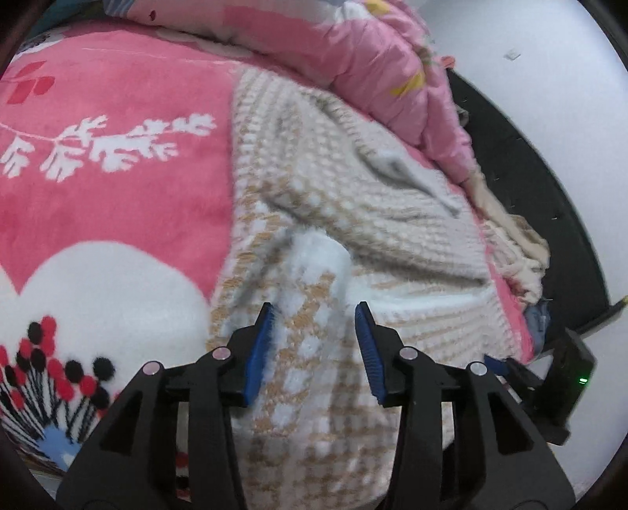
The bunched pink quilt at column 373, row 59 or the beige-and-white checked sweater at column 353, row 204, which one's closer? beige-and-white checked sweater
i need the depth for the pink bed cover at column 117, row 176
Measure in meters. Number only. 0.101
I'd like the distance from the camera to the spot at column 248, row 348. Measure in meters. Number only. 0.082
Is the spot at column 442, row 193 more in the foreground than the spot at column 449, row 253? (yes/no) no
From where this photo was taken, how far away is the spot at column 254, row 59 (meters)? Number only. 0.306
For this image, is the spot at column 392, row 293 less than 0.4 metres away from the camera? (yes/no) yes
